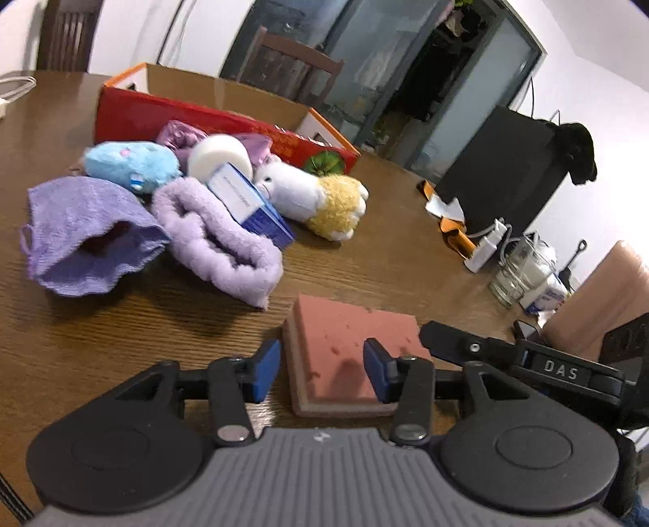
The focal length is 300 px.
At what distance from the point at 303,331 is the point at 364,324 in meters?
0.042

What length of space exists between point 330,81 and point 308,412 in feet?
4.269

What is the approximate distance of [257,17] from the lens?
135.5 cm

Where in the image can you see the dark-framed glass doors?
(401, 72)

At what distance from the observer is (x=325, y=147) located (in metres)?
0.348

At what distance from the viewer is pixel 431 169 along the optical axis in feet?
8.380

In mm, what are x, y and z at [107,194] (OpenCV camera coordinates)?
(-125, -45, 139)

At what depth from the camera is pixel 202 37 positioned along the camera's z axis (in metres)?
1.282

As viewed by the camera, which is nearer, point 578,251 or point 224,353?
point 224,353

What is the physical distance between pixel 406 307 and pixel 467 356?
0.139 m

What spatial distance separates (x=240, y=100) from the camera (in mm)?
461

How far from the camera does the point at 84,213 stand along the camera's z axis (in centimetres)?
12.2

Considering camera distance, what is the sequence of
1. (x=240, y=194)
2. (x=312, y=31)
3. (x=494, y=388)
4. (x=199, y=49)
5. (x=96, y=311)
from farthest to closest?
(x=312, y=31)
(x=199, y=49)
(x=240, y=194)
(x=96, y=311)
(x=494, y=388)

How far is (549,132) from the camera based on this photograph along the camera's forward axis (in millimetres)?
451

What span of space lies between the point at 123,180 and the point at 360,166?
513 millimetres

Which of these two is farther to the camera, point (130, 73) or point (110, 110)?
point (130, 73)

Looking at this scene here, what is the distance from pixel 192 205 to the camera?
171mm

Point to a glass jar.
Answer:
(517, 269)

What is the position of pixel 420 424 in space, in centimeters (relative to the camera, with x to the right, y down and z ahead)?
(2.3, 3.6, 6.3)
